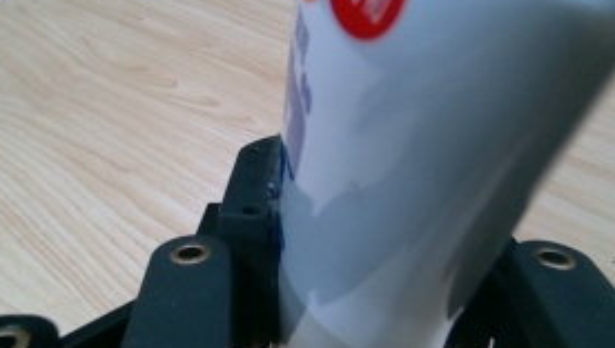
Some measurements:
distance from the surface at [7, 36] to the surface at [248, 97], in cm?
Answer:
roughly 27.8 cm
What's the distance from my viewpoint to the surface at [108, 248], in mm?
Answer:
roughly 306 mm
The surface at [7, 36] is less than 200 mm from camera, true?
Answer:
nope
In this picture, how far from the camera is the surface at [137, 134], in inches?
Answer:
roughly 14.9 in
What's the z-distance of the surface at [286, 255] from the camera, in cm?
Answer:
roughly 7.7 cm
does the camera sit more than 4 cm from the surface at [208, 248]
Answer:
yep
